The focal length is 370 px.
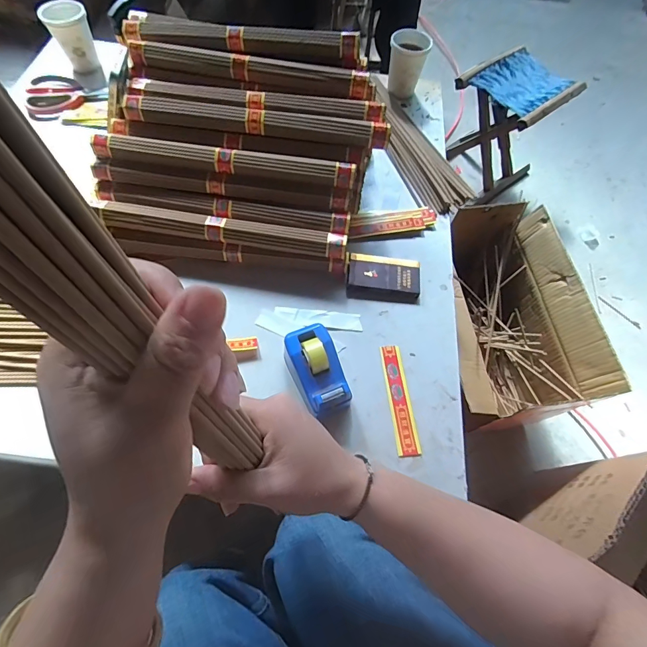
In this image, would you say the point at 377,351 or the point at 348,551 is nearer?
the point at 348,551

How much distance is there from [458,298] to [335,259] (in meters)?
0.370

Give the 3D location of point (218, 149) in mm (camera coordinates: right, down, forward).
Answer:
(-139, -230, 489)

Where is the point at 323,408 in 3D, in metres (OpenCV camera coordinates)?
(-0.001, 0.093, 0.412)

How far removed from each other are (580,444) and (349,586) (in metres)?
0.774

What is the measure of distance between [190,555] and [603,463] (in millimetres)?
743

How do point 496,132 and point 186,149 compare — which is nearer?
point 186,149

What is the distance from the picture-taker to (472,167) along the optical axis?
1.233 meters

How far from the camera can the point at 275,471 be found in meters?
0.232

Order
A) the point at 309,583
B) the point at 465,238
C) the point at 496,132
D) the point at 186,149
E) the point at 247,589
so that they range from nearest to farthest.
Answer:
the point at 309,583 → the point at 247,589 → the point at 186,149 → the point at 465,238 → the point at 496,132

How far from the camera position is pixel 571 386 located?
709 millimetres

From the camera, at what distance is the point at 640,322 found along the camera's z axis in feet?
3.388

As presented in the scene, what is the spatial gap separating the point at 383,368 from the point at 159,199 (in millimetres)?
382

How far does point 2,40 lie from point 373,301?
1.841 meters

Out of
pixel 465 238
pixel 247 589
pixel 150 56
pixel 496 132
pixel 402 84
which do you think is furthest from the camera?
pixel 496 132

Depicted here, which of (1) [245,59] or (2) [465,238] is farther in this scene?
(2) [465,238]

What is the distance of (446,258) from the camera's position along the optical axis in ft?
1.826

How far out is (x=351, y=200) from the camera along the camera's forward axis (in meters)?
0.514

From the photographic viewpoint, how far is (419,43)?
0.674m

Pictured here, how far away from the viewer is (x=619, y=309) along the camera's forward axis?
1062 mm

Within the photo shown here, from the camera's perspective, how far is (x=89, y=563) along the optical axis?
14.1 centimetres

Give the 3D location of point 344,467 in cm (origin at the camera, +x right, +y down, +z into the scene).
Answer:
(1.4, 9.8, 25.5)

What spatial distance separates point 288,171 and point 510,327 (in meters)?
0.613
